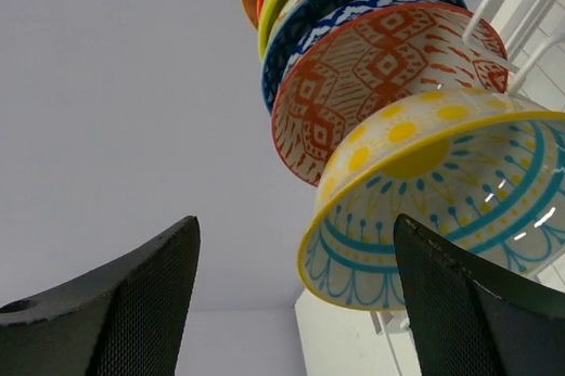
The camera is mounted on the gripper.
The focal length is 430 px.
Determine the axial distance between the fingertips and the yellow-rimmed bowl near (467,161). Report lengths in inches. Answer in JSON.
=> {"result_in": 1.8}
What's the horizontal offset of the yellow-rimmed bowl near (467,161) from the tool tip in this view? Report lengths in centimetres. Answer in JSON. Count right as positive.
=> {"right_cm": 7.9}
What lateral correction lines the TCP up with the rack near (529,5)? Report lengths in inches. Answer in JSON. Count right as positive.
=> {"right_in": 9.1}
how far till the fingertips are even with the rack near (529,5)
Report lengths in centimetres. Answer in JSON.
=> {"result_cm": 31.4}
